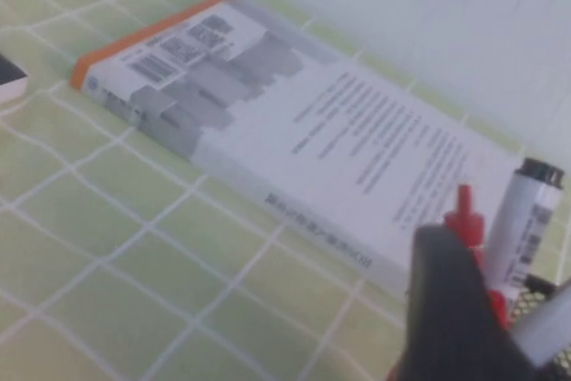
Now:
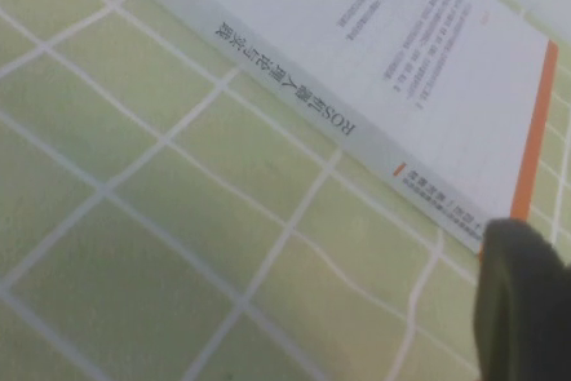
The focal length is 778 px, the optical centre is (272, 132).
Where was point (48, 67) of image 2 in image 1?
[152, 240]
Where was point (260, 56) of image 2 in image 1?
[298, 214]
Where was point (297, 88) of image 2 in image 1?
[327, 236]
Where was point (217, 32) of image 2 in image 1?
[266, 200]
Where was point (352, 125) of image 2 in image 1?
[369, 260]
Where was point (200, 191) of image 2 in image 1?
[259, 318]
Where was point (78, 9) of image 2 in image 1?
[169, 196]
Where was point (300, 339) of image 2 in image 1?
out of view
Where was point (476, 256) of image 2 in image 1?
hidden
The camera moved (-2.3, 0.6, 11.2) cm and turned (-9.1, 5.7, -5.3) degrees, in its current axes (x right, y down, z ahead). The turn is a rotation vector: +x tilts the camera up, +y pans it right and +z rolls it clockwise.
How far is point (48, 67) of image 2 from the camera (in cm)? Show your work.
Same point in image 1: (152, 240)
Lens distortion: small
Corrected for the turn = (152, 240) rotated by (9.1, -5.7, 5.3) degrees = (69, 101)
Parallax in y = 101 - 67 = 34 px
Pixels from centre = 101 - 132 = -31 px
Depth = (focal length · move down - pixels from centre · move ahead) / parallax = (778 · 0.6 - (-31) · 11.2) / 34 = (466.8 - (-347.2)) / 34 = 814 / 34 = 23.9 cm
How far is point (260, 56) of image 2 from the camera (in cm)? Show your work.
Same point in image 1: (298, 214)
Lens distortion: small
Corrected for the turn = (298, 214) rotated by (9.1, -5.7, 5.3) degrees = (219, 89)
Parallax in x = 219 - 260 = -41 px
Pixels from centre = 219 - 272 = -53 px
Depth = (focal length · move right - pixels from centre · move ahead) / parallax = (778 · (-2.3) - (-53) · 11.2) / (-41) = (-1789.4 - (-593.6)) / (-41) = -1195.8 / (-41) = 29.2 cm
